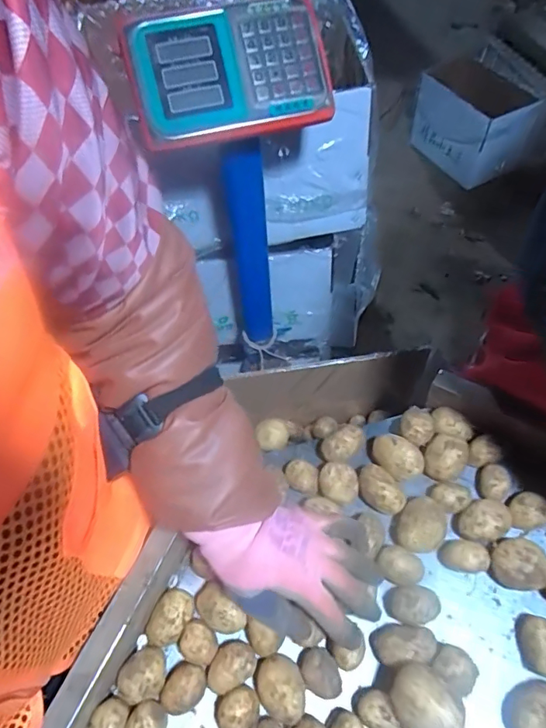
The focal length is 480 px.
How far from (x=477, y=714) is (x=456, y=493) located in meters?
0.191

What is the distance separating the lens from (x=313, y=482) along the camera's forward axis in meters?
0.518

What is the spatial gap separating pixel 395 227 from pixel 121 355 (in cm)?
155.3

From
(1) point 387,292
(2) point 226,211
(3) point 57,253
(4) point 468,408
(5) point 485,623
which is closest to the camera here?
(3) point 57,253

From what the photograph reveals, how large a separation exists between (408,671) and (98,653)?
0.265 meters

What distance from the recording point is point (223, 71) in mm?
591

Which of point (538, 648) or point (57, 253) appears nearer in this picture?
point (57, 253)

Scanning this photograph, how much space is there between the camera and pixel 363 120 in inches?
30.96

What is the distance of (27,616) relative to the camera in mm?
271

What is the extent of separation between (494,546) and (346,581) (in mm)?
160

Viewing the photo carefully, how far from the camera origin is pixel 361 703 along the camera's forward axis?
39.8cm

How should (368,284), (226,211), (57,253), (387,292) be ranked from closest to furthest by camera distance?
(57,253), (226,211), (368,284), (387,292)

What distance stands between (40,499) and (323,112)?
1.866 feet

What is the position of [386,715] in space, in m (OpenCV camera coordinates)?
(0.094, 0.290, 0.389)

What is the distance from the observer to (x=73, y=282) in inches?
10.09

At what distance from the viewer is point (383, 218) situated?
170.2cm

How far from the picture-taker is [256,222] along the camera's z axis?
82.7 centimetres

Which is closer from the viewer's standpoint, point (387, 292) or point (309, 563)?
point (309, 563)

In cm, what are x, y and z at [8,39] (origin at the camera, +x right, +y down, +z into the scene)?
(-8.5, -10.4, 15.7)

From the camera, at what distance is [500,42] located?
1.943m

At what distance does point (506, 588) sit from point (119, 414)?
403 mm

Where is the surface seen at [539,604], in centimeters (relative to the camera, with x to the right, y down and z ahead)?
(25.6, 23.1, 45.7)

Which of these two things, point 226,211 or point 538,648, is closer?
point 538,648
